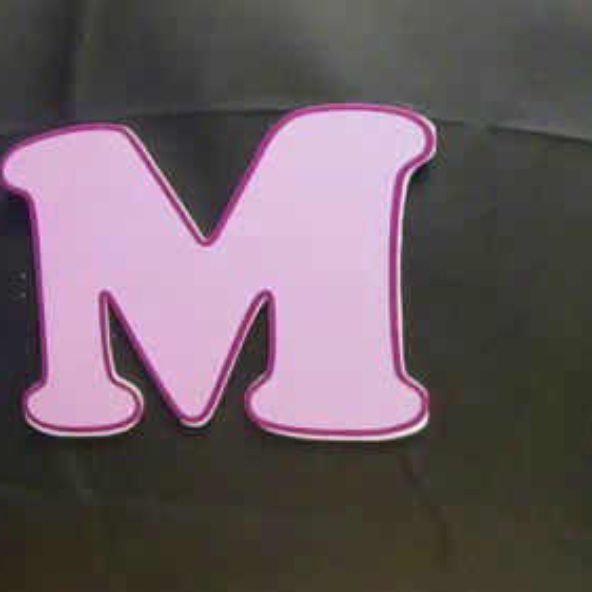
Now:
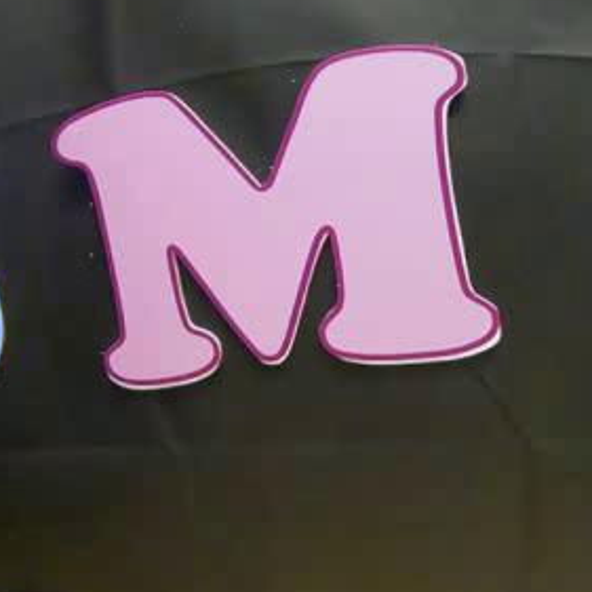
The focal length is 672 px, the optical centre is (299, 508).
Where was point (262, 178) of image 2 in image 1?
[207, 231]
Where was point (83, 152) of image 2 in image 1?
[28, 180]
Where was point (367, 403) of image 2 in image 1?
[284, 474]
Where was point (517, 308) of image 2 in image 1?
[448, 394]
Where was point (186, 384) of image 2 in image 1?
[103, 435]
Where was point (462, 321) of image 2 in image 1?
[390, 402]
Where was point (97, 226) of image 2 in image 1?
[32, 260]
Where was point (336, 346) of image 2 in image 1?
[259, 414]
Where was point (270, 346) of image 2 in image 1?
[193, 407]
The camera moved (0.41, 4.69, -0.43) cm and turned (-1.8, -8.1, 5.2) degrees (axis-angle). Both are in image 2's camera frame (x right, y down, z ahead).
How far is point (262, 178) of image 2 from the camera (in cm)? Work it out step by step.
Match in image 1: (207, 231)
Lens distortion: too large to triangulate
Depth by eye ≈ 47.6 cm
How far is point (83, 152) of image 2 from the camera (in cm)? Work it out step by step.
Match in image 1: (28, 180)
Lens distortion: too large to triangulate
Depth by eye ≈ 48.6 cm
